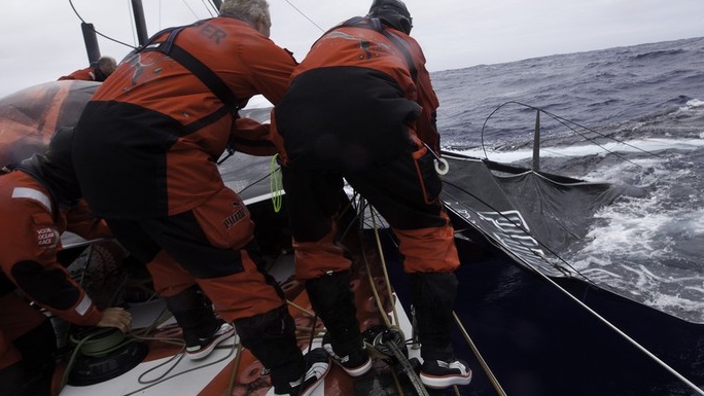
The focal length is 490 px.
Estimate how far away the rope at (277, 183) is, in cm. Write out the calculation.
Endpoints: (272, 157), (279, 212)
Physical size ~ 33.6 cm
Size in pixels = sqrt((279 - 272)**2 + (212 - 157)**2) = 55 px
Depth = focal length * physical size / size in pixels = 490 * 33.6 / 55 = 299.3 cm
